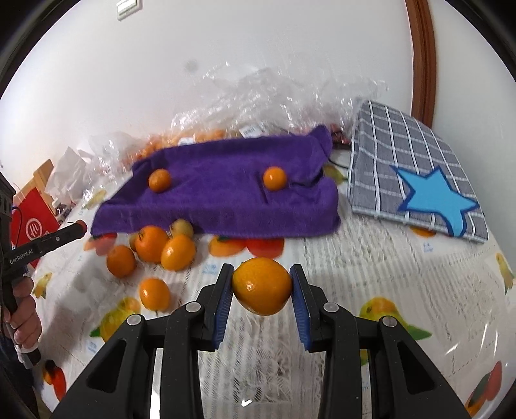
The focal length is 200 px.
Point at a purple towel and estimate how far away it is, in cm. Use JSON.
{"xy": [217, 191], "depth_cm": 28.8}
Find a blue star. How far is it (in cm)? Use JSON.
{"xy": [425, 201], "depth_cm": 19.6}
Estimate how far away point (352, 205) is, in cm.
21.4
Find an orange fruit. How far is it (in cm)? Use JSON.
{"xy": [260, 282], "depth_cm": 9.9}
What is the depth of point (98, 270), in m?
0.199
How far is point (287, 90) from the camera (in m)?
0.351
